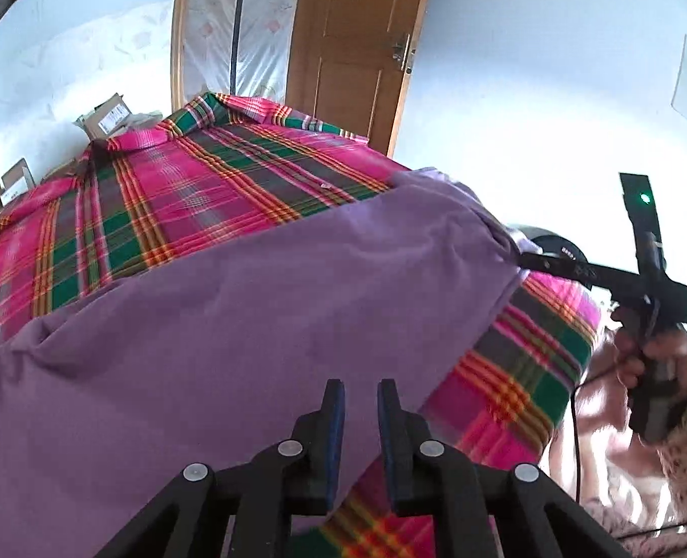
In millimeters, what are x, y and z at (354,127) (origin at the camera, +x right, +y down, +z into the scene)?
(45, -766, 1432)

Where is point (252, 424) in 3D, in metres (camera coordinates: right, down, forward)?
(-0.049, 0.075, 0.146)

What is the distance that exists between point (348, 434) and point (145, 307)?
0.153 m

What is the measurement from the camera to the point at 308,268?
0.231 m

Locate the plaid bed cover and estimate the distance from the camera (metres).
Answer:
[174, 190], 0.345 metres

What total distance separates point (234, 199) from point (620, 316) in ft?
1.326

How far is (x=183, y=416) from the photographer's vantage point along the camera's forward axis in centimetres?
14.0

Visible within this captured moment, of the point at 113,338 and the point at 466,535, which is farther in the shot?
the point at 113,338

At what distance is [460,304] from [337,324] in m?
0.101

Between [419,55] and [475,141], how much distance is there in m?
0.531

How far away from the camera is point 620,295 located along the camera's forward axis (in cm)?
17.1

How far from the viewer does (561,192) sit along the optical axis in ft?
3.494

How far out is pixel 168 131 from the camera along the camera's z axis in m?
0.480

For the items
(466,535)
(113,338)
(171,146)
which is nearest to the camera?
(466,535)

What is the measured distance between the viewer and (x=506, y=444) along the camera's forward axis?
156 mm

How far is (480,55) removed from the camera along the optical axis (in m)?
1.009

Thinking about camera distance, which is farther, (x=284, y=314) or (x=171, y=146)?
(x=171, y=146)

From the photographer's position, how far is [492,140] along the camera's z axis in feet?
3.947
